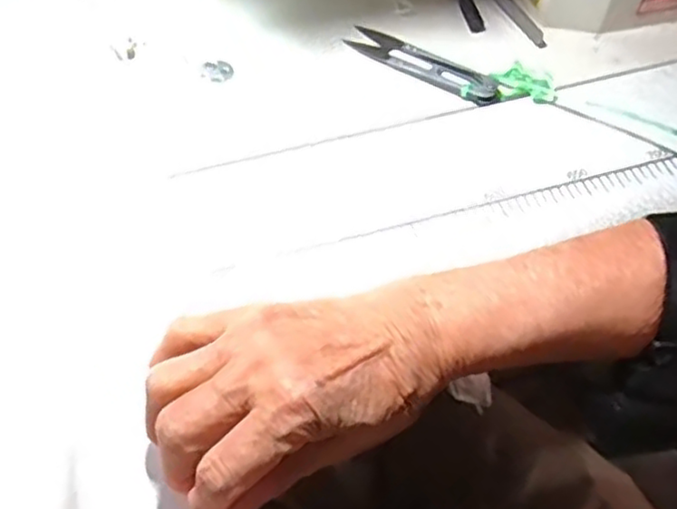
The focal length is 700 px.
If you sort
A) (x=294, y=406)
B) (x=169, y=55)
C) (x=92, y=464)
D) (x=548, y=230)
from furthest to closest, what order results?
(x=169, y=55) → (x=548, y=230) → (x=92, y=464) → (x=294, y=406)

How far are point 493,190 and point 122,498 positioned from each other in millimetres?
235

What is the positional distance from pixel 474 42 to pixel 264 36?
0.430ft

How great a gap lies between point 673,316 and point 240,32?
0.297 m

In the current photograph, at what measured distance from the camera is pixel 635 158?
389 mm

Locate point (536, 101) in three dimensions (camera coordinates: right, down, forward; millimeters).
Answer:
(116, -89, 406)

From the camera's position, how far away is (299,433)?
0.273 metres

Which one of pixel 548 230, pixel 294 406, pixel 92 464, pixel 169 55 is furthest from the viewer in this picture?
pixel 169 55

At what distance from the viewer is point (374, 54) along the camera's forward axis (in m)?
0.429

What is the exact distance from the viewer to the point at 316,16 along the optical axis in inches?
17.51

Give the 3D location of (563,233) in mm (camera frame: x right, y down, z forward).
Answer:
(118, -11, 368)

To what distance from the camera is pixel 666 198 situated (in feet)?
1.229

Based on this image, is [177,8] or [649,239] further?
[177,8]

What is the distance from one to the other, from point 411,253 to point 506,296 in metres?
0.062

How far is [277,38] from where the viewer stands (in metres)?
0.439

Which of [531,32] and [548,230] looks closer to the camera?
[548,230]

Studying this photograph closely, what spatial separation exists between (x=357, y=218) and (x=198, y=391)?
0.134 m

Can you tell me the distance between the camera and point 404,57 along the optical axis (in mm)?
424

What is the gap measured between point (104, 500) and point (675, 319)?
10.19 inches

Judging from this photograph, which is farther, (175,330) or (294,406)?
(175,330)

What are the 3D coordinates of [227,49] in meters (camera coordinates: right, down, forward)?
(-0.068, -0.126, 0.432)

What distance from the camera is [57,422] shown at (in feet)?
0.970

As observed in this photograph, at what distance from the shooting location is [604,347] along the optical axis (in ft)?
1.047
